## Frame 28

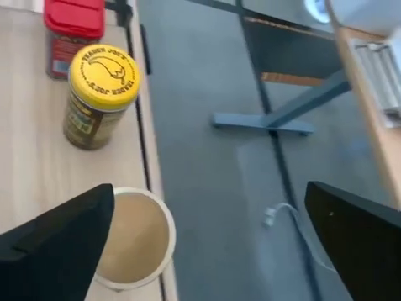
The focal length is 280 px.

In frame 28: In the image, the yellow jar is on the left.
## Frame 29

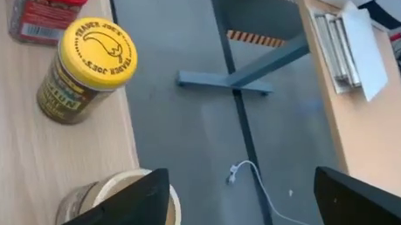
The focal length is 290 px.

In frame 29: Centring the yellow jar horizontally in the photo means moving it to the right.
